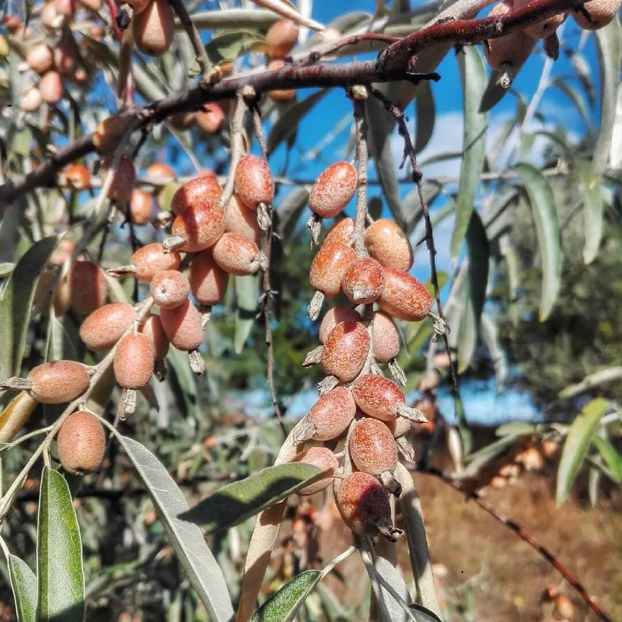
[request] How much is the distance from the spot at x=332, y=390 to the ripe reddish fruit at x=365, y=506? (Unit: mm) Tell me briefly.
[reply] Looks like 23 millimeters.
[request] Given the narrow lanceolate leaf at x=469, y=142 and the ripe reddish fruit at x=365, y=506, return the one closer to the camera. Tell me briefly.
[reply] The ripe reddish fruit is nearer.
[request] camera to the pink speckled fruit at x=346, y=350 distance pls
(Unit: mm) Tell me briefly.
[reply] 153 millimeters.
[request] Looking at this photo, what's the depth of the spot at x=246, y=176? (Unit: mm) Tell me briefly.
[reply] Around 176 millimeters.
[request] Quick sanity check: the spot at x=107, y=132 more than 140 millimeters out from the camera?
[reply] Yes
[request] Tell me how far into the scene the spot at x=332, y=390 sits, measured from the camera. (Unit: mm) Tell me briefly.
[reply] It's 155 millimeters away.
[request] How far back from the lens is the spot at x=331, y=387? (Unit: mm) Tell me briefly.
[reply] Depth: 155 millimeters.
